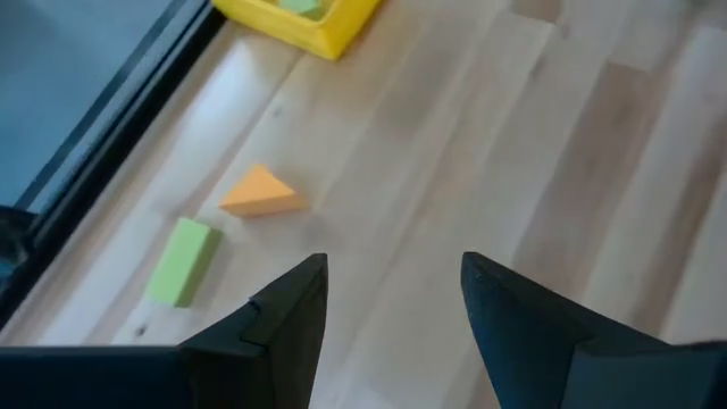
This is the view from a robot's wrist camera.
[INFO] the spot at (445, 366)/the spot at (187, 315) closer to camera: spot at (445, 366)
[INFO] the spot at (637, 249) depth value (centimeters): 22.3
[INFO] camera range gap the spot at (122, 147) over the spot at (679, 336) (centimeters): 11.5
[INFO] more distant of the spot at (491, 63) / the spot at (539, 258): spot at (491, 63)
